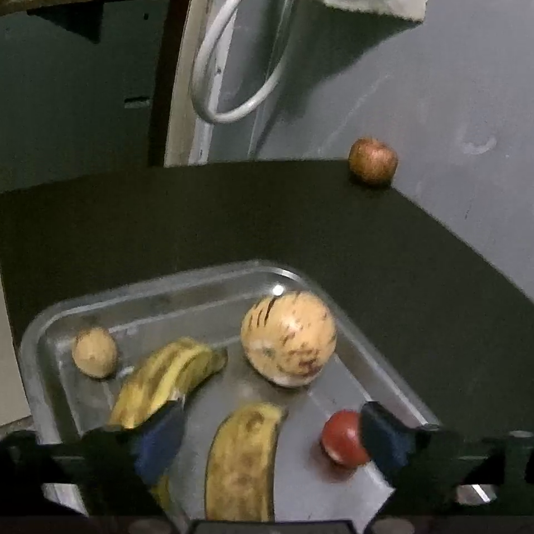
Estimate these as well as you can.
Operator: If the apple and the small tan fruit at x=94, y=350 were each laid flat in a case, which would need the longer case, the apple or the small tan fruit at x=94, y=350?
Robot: the apple
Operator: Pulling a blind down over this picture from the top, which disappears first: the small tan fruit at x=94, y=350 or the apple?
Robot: the apple
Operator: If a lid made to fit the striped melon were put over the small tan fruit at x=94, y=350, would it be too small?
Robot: no
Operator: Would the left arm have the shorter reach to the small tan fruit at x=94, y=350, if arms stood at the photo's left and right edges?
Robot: yes
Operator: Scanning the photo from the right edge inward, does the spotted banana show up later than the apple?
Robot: yes
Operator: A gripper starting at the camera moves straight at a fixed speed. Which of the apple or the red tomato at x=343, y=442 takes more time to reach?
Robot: the apple
